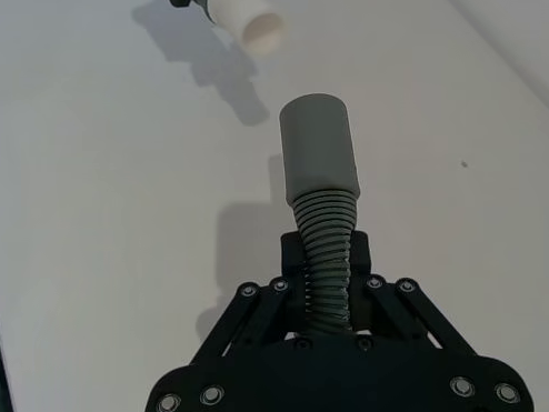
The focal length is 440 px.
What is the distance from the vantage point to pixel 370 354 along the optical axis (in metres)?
0.11

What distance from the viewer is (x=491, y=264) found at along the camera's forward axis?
27.6cm

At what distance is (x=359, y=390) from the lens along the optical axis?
0.347 ft

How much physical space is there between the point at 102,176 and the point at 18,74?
0.10m

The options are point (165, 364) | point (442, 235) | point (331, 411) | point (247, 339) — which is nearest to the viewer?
point (331, 411)

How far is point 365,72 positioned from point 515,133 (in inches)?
5.18

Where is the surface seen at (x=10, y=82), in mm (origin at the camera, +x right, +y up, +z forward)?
(-170, 80, 290)

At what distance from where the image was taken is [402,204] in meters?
0.29

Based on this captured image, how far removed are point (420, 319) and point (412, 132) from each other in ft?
0.70

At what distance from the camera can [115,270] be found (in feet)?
0.79

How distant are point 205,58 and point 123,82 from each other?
61 mm

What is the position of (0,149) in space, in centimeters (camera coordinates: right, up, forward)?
(-16.0, 3.4, 26.6)

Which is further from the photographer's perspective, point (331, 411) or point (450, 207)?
point (450, 207)

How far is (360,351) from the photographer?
0.11m

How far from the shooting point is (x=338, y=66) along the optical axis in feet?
1.12

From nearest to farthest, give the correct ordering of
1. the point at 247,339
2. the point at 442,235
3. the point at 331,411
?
the point at 331,411 → the point at 247,339 → the point at 442,235

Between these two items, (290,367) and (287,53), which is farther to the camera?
(287,53)

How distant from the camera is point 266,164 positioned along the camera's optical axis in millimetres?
284

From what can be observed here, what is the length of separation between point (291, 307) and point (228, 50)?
0.788 feet

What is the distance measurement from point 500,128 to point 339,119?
23.0 cm

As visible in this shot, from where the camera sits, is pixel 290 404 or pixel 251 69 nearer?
pixel 290 404

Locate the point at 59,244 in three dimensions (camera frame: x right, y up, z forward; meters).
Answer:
(-0.114, -0.021, 0.242)

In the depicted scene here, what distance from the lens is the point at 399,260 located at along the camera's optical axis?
26.7cm
